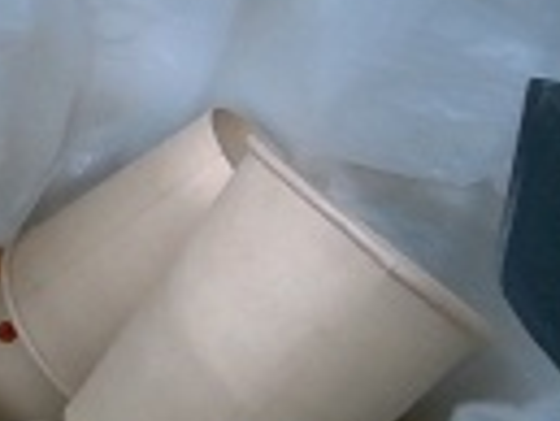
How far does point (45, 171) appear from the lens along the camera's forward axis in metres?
0.28

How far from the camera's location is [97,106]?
279 mm

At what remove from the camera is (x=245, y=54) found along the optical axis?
0.884 ft

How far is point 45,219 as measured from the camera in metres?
0.28

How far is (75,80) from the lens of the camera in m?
0.27

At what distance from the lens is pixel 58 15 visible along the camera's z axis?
0.24 meters

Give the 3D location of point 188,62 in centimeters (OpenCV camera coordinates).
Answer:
(-2.7, -4.3, 27.5)

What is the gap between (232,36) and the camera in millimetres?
267

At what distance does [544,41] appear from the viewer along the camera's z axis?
0.714 ft

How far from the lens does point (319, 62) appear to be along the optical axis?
25.6 centimetres
